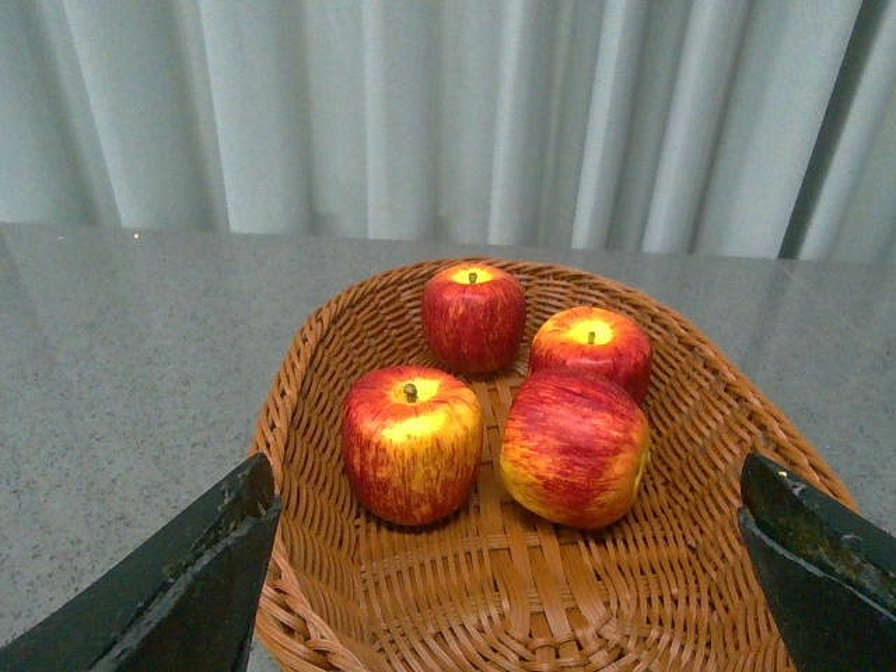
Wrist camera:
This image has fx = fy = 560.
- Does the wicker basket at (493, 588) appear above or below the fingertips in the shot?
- In the shot, the wicker basket at (493, 588) is below the fingertips.
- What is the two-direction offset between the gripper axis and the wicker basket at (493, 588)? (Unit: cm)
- You'd move 1.1 centimetres to the right and 14.1 centimetres down.
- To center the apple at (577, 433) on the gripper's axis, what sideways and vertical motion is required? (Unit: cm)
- Aligning the claw with the apple at (577, 433) in the gripper's frame takes 4.6 centimetres to the right and 8.2 centimetres down.
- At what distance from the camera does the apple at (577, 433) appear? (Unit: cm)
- That's 23.7 centimetres.
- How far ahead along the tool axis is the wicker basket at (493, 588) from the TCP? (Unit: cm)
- Looks like 7.7 centimetres.
